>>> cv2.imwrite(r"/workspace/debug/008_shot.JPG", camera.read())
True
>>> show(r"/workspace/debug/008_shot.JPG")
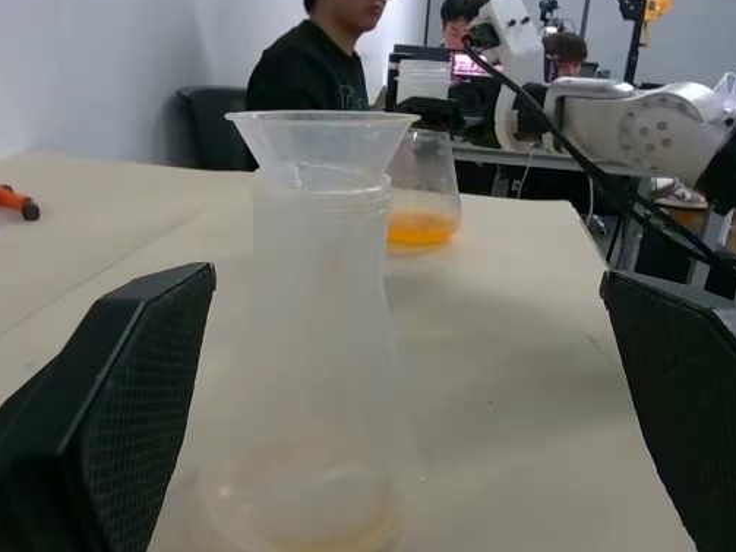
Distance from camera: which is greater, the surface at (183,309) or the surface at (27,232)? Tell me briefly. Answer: I'd go with the surface at (27,232).
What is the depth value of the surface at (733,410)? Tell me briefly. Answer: 6.7 centimeters, roughly.
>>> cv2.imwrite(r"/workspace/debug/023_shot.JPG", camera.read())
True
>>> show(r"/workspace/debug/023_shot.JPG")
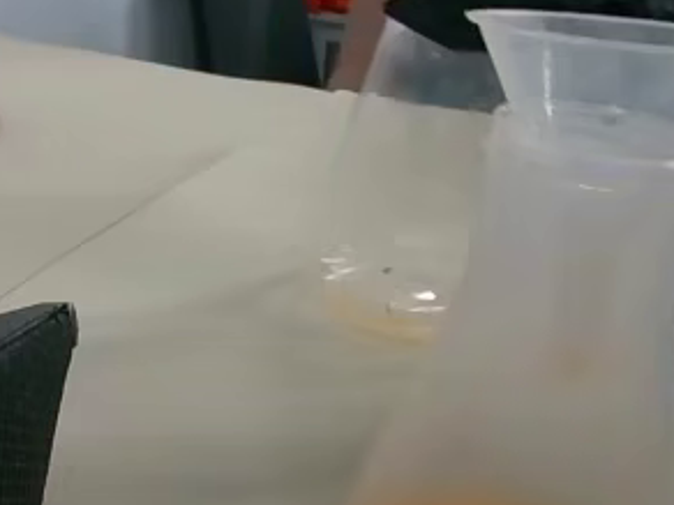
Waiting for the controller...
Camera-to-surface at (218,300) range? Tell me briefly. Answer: Close to 41.7 centimeters.
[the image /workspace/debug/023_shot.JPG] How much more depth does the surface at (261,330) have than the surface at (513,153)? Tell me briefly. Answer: I'd say 22.7 centimeters.
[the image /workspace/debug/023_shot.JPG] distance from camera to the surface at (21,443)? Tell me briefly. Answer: About 8.1 centimeters.
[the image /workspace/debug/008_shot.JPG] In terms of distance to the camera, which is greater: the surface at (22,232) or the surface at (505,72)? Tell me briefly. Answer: The surface at (22,232), by depth.
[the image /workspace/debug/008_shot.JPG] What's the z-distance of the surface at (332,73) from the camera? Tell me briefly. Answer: It's 100.5 centimeters away.
